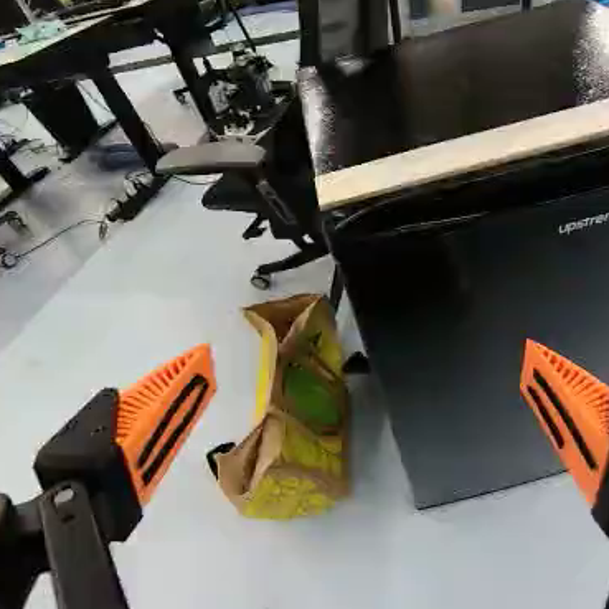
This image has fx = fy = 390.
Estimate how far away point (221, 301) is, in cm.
143.9
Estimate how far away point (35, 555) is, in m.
0.10
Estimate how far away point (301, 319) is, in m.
0.91
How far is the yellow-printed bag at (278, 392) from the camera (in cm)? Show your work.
True size ≈ 45.7 cm
Edge pixels: (278, 301), (278, 517)
Apparent size = 517 − 301 = 216 px
Distance = focal length × true size / apparent size = 390 × 45.7 / 216 = 82.5 cm
